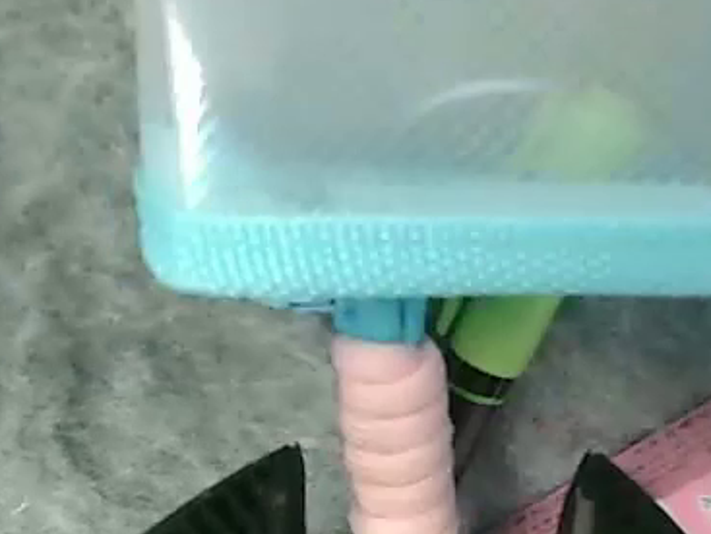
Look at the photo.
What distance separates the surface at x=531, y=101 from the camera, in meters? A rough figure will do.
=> Approximately 0.12m
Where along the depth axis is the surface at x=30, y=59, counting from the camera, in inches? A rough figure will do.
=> Approximately 5in
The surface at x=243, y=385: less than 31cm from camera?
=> Yes
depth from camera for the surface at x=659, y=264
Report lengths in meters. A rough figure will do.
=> Approximately 0.10m
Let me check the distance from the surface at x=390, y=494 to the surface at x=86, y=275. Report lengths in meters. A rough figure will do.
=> Approximately 0.06m
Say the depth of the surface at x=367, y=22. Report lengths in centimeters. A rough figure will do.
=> Approximately 12cm
